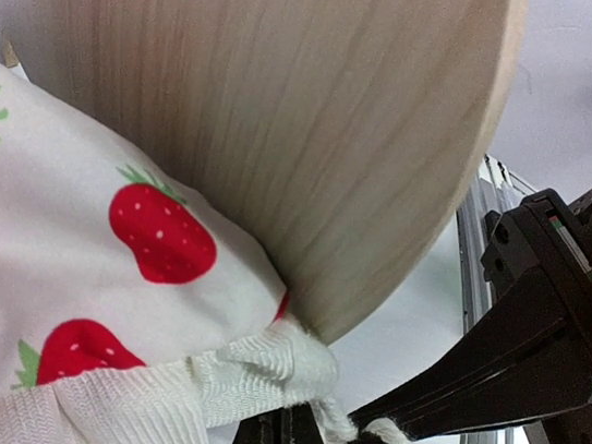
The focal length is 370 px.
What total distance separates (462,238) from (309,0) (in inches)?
12.84

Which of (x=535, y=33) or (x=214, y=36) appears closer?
(x=214, y=36)

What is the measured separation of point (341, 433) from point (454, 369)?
0.128 ft

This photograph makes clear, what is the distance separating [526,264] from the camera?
108 millimetres

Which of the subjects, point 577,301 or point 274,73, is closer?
point 274,73

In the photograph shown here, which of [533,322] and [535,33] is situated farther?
[535,33]

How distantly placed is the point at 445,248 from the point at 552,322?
230 millimetres

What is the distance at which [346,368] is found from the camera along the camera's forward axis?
20.5 centimetres

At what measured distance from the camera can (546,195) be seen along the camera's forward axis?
0.12 metres

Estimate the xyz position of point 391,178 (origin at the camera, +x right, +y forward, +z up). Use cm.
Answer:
(1.4, 5.3, 0.6)

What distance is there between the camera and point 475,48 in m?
0.04

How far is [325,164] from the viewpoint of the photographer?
6.0cm

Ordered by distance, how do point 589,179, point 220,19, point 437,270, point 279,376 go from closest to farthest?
point 220,19
point 279,376
point 437,270
point 589,179

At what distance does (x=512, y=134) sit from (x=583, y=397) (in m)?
0.38

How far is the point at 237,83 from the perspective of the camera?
0.06 m

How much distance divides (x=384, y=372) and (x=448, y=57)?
0.21 metres

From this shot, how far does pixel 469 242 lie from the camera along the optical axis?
324 millimetres

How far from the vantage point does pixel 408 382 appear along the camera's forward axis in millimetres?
103

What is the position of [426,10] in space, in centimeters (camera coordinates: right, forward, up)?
(1.6, 3.8, 2.5)

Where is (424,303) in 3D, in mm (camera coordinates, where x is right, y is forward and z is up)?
(96, 261, -61)

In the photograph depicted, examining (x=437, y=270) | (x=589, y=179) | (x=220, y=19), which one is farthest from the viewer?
(x=589, y=179)

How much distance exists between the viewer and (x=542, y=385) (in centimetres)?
8.3

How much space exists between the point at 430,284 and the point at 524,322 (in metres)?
0.19
